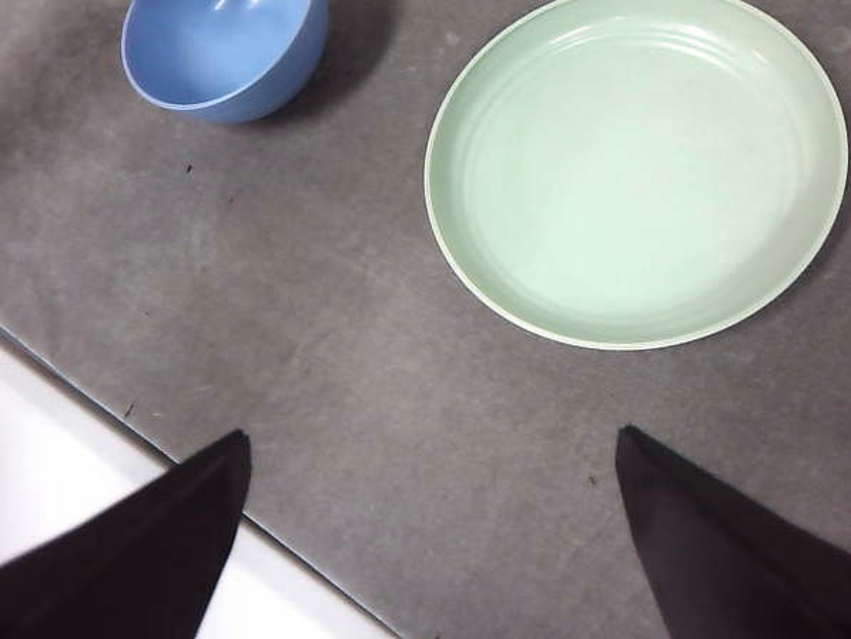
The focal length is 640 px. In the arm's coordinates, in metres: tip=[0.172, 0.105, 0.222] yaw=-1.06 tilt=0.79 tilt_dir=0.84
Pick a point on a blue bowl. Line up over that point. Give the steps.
Blue bowl: pixel (220, 53)
Where the gripper would land: (564, 507)
Offset right in the image ~ -0.204 m
Offset up in the image ~ 0.289 m
Image right, in the arm's axes = (cos(yaw), sin(yaw)) = (cos(-1.06), sin(-1.06)) = (0.489, -0.872)
Image up, in the arm's axes = (-sin(yaw), cos(yaw)) = (0.872, 0.489)
Move = offset right * image right + offset up * image up = -0.204 * (0.489, -0.872) + 0.289 * (0.872, 0.489) = (0.152, 0.319) m
Goal = tip + move = (0.172, 0.105) + (0.152, 0.319) = (0.324, 0.424) m
Distance to move = sqrt(0.152**2 + 0.319**2) = 0.353 m
Already lined up (within 0.02 m)? 0.353 >= 0.02, so no
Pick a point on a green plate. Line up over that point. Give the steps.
Green plate: pixel (636, 160)
Where the gripper would land: (564, 507)
Offset right in the image ~ 0.051 m
Offset up in the image ~ 0.174 m
Image right, in the arm's axes = (cos(yaw), sin(yaw)) = (cos(-1.06), sin(-1.06)) = (0.489, -0.872)
Image up, in the arm's axes = (-sin(yaw), cos(yaw)) = (0.872, 0.489)
Move = offset right * image right + offset up * image up = 0.051 * (0.489, -0.872) + 0.174 * (0.872, 0.489) = (0.177, 0.041) m
Goal = tip + move = (0.172, 0.105) + (0.177, 0.041) = (0.349, 0.146) m
Distance to move = sqrt(0.177**2 + 0.041**2) = 0.182 m
Already lined up (within 0.02 m)? 0.182 >= 0.02, so no
